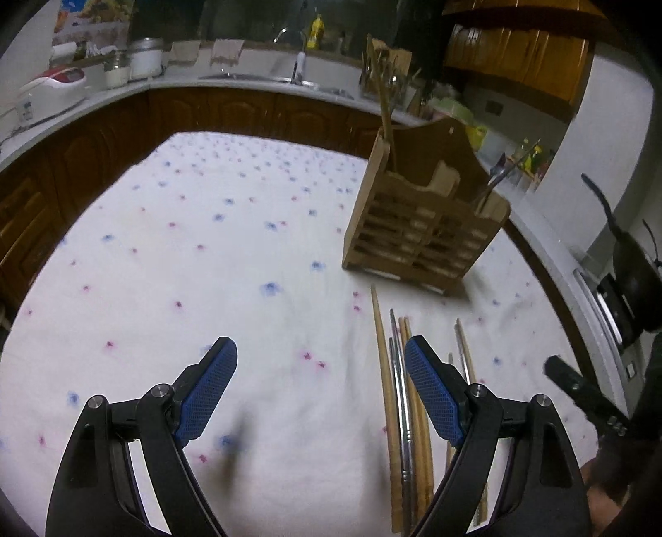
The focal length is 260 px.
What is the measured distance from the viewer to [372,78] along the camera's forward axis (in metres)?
1.170

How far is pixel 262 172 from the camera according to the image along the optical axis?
0.385 metres

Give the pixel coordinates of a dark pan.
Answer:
(634, 264)

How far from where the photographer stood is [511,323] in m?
0.281

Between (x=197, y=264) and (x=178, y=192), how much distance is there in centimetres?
14.4

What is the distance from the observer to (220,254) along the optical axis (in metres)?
0.245

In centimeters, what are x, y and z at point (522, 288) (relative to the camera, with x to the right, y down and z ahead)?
(36.3, 3.1, 34.7)

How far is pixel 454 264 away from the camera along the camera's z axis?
0.256 meters

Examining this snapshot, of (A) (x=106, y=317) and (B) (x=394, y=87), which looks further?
(B) (x=394, y=87)

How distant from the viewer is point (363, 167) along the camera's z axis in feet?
1.650

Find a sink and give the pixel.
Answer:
(286, 80)

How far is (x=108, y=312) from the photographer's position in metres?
0.164

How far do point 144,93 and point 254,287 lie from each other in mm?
1378

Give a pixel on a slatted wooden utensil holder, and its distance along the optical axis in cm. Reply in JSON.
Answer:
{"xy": [422, 231], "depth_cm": 23.2}

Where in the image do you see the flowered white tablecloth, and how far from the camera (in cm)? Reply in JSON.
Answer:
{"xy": [186, 247], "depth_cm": 24.0}

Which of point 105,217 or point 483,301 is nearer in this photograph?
point 105,217

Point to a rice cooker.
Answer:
(53, 86)

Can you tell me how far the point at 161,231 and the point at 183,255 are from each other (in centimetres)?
5.1

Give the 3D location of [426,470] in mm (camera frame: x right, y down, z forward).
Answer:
(84, 156, 141)

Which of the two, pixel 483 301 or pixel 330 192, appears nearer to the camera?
pixel 483 301

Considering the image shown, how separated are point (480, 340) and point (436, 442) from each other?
0.142m

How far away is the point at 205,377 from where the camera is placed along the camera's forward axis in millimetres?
80
